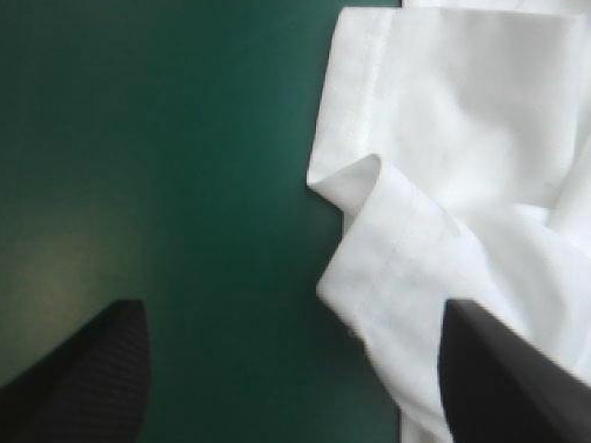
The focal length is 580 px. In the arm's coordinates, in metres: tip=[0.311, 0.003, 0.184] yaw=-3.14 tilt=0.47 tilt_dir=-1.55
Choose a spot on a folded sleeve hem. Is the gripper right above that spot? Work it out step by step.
Folded sleeve hem: pixel (391, 240)
Spot straight below the gripper: (300, 297)
Offset right in the picture: about 0.032 m
Offset up in the picture: about 0.021 m
Picture right, in the arm's axes = (cos(yaw), sin(yaw)) = (cos(-3.14), sin(-3.14)) = (-1.000, -0.002)
Picture up, in the arm's axes = (-sin(yaw), cos(yaw)) = (0.002, -1.000)
Move = offset right * picture right + offset up * picture up = 0.032 * (-1.000, -0.002) + 0.021 * (0.002, -1.000) = (-0.032, -0.021) m
Goal = tip + move = (0.311, 0.003) + (-0.032, -0.021) = (0.279, -0.018) m
Distance to move = sqrt((-0.032)^2 + (-0.021)^2) = 0.038 m
Lined up (within 0.02 m)? 0.038 >= 0.02, so no
